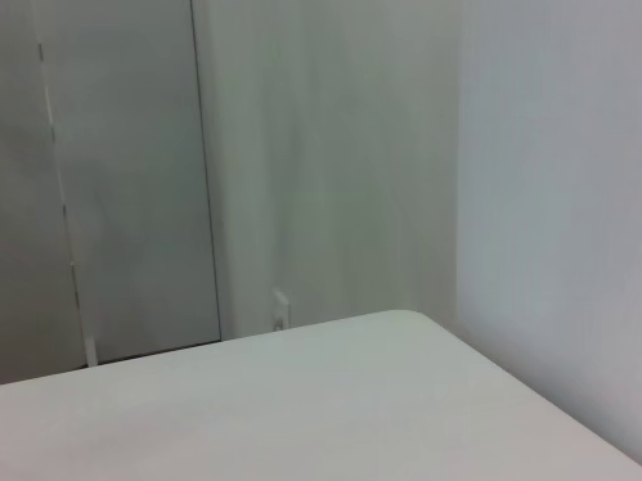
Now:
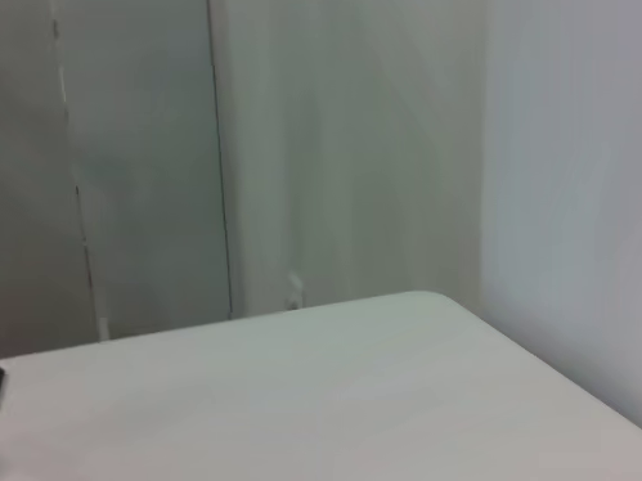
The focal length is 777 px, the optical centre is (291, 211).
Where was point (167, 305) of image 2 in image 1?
[155, 323]
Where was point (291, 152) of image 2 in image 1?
[273, 169]
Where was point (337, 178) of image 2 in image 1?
[318, 194]
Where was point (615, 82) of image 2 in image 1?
[577, 100]
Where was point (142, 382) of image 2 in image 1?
[116, 405]
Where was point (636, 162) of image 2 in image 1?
[599, 178]
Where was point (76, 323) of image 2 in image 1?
[64, 343]
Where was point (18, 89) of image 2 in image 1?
[2, 110]
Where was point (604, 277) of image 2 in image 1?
[572, 291]
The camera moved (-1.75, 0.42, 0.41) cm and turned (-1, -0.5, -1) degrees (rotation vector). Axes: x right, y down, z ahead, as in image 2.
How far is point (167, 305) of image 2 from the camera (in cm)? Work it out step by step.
Same point in image 1: (155, 323)
Lens distortion: small
Corrected for the turn = (155, 323) rotated by (1, 0.5, 1) degrees = (160, 307)
Shift in x = 160 - 167 = -7 px, too small to triangulate
Depth by eye ~ 199.3 cm
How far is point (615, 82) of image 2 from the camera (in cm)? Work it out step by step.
Same point in image 1: (577, 100)
Lens distortion: small
Corrected for the turn = (577, 100) rotated by (1, 0.5, 1) degrees = (588, 91)
Shift in x = 588 - 615 = -27 px
Pixels from centre = 588 - 291 = 297 px
Depth = (focal length * move right - pixels from centre * move ahead) / shift = (777 * (-1.75) - 297 * 0.41) / (-27) = (-1359.75 - 121.77) / (-27) = -1481.52 / (-27) = 54.9 cm
